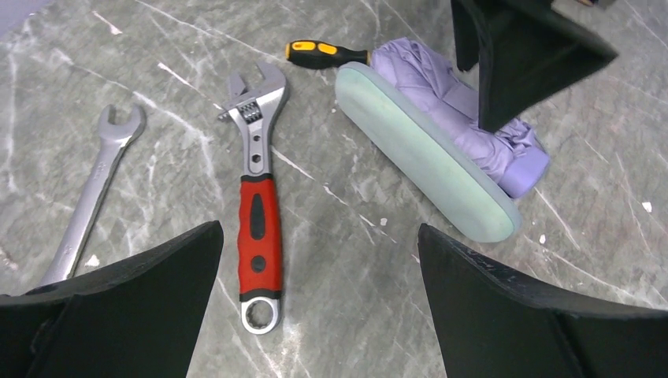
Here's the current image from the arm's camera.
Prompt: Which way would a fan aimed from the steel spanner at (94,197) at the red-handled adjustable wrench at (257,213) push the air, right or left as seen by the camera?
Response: right

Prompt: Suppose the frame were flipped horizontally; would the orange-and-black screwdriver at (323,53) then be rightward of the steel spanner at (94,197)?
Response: no

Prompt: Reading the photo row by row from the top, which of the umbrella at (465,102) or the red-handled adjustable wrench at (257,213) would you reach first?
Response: the umbrella

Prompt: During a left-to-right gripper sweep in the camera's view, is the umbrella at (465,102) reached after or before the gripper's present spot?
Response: after

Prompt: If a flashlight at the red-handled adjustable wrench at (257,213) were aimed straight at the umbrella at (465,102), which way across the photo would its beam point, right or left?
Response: right

